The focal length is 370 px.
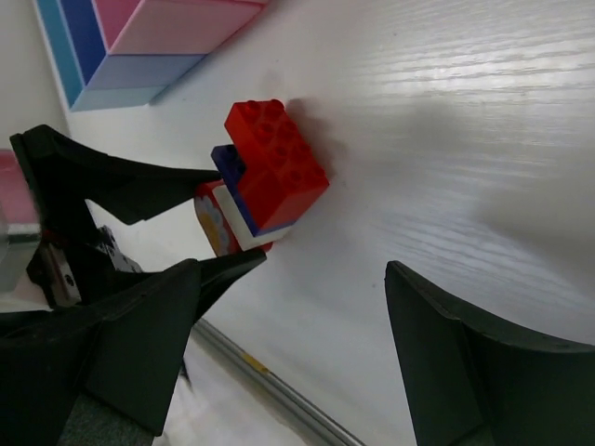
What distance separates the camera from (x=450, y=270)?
0.17 meters

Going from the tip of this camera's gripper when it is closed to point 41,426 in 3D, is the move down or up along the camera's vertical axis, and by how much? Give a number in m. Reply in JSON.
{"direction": "down", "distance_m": 0.018}

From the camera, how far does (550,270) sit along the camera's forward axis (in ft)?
0.46

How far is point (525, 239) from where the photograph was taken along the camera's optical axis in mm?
143

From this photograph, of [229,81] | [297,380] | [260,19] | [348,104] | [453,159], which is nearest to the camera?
[453,159]

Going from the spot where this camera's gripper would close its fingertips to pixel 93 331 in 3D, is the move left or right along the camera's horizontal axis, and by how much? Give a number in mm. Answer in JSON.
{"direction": "left", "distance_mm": 39}

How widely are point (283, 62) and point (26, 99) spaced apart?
65.3 centimetres

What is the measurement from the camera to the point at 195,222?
374mm

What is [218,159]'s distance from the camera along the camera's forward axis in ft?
0.74

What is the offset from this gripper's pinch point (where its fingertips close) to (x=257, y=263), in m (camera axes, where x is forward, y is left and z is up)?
(0.100, 0.027, -0.010)

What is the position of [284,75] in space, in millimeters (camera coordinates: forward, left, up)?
(218, 13, 87)

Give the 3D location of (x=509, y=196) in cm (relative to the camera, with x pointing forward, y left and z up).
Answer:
(14.4, -8.1, 0.9)

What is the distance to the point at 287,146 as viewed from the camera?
7.88 inches

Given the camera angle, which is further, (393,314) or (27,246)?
(27,246)

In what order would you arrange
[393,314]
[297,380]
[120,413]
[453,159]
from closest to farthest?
[120,413] < [393,314] < [453,159] < [297,380]

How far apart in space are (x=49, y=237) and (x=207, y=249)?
200mm

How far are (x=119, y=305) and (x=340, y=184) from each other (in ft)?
0.46

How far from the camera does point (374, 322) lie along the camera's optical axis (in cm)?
22.1

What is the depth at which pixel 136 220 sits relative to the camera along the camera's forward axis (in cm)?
26.2

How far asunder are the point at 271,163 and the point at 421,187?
0.08m

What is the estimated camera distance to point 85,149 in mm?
204

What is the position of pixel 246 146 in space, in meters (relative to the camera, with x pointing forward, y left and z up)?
(0.202, 0.033, 0.041)

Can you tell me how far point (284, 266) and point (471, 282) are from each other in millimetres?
144

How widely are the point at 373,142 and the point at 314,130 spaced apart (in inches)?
1.66

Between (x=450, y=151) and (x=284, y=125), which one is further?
(x=284, y=125)

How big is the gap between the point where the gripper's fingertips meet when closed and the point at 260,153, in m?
0.07

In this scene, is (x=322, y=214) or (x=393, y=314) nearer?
(x=393, y=314)
